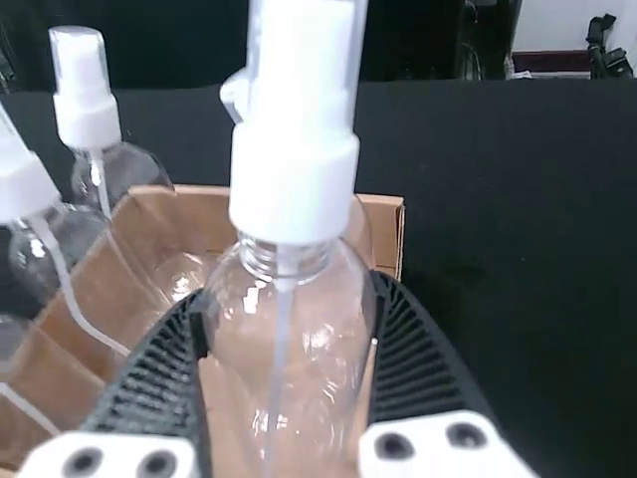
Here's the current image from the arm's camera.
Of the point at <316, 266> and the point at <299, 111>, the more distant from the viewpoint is the point at <316, 266>.
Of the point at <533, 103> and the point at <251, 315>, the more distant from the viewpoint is the point at <533, 103>.
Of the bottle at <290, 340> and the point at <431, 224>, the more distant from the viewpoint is the point at <431, 224>.
